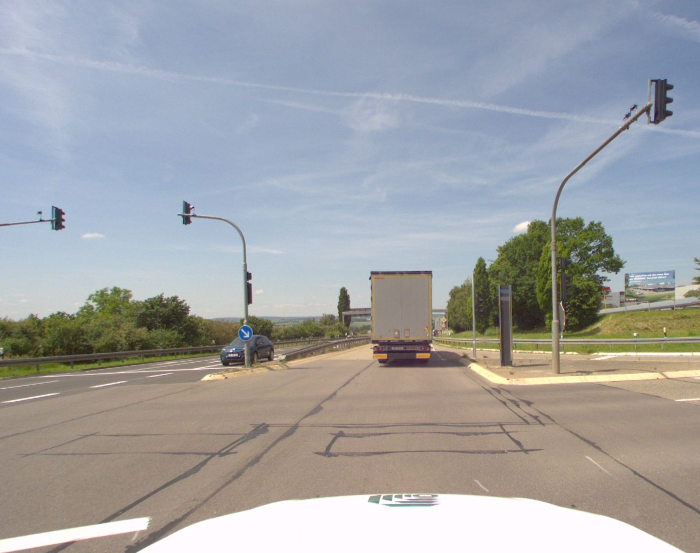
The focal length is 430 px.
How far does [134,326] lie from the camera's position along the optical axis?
131 ft

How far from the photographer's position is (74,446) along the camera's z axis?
617 centimetres

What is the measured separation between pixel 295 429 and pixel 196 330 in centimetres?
4008

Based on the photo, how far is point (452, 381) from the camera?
1209cm

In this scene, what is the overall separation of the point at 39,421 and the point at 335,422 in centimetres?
555

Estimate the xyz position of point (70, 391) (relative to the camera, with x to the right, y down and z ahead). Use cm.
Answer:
(-860, 361, 1418)

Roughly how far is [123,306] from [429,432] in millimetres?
54420

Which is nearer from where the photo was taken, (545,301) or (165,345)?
(545,301)

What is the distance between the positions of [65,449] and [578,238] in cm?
4825

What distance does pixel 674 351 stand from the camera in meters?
20.5

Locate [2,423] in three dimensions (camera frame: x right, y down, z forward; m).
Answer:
(-6.32, 2.71, 8.42)

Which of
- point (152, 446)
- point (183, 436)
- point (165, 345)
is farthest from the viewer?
point (165, 345)

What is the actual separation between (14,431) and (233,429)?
3.55 m

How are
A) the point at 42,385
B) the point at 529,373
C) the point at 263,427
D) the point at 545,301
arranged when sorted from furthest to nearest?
1. the point at 545,301
2. the point at 42,385
3. the point at 529,373
4. the point at 263,427

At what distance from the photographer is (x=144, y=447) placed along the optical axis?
6000 mm

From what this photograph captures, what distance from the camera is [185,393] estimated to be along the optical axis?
37.1ft

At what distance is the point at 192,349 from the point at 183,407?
29.1 m

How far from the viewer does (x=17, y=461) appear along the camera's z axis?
5.58 m

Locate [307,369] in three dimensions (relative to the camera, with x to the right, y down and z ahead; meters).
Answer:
(-1.63, 3.74, 17.49)

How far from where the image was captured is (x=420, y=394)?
386 inches

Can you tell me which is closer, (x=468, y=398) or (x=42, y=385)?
(x=468, y=398)

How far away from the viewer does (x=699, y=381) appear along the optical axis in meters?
10.6

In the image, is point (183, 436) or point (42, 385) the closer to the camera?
point (183, 436)
